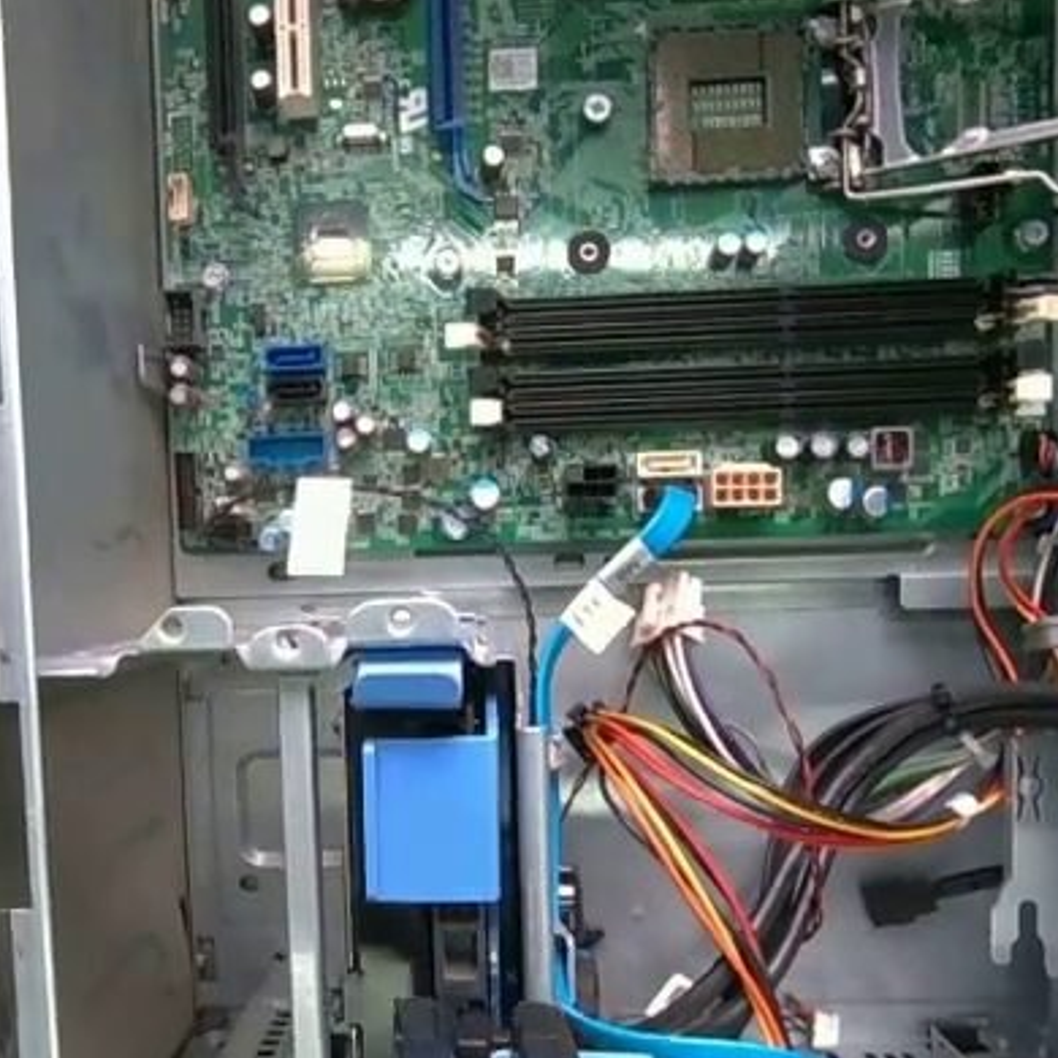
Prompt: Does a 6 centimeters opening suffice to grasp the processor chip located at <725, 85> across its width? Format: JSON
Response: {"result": true}

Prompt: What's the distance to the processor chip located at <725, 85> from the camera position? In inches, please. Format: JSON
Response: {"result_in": 11.4}

